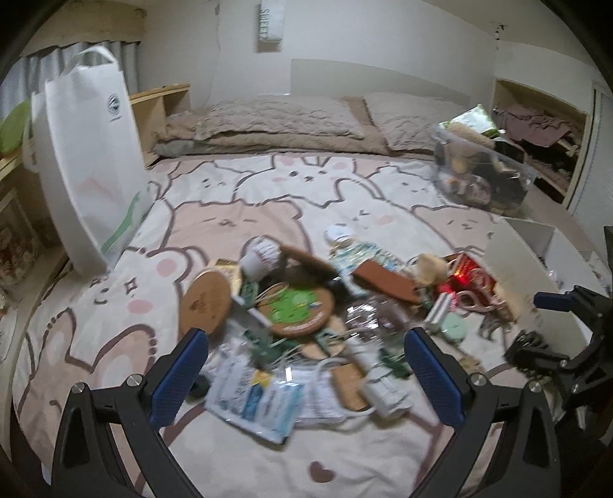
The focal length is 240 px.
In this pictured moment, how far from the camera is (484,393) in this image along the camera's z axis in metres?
0.054

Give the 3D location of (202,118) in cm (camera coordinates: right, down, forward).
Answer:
(-41.4, -58.6, 75.7)

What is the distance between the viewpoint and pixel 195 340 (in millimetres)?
97

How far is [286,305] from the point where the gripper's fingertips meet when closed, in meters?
0.175

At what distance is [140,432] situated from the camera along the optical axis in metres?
0.041

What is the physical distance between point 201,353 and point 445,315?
330mm

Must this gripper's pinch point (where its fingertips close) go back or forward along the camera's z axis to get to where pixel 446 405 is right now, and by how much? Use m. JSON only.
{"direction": "back", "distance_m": 0.067}

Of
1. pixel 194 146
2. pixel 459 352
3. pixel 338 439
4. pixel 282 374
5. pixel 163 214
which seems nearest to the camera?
pixel 338 439

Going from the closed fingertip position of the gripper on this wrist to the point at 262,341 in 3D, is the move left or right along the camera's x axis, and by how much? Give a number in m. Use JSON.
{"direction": "left", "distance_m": 0.046}

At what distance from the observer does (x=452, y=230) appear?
0.493 meters

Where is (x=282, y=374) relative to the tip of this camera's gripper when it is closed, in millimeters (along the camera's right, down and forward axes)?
(-24, 91, 114)

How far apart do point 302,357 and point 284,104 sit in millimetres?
981

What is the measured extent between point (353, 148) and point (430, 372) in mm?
914

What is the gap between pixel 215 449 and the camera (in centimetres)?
17.3

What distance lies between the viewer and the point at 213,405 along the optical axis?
20.8 cm

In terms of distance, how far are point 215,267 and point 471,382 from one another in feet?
1.151

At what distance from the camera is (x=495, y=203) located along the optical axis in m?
0.566

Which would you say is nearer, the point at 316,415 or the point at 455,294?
the point at 316,415

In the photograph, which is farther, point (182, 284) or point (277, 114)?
point (277, 114)

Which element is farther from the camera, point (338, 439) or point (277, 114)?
point (277, 114)

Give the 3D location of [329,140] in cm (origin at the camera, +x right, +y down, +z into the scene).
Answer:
(9.6, -47.4, 82.2)

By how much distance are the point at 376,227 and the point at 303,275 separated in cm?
22.5

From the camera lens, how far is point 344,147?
0.830m

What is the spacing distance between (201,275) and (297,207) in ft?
0.985

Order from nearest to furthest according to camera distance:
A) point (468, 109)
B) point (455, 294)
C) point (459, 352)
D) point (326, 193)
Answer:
point (459, 352)
point (455, 294)
point (326, 193)
point (468, 109)

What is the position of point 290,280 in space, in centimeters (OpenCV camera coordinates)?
(-2.1, 2.6, 34.4)

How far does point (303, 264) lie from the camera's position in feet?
1.146
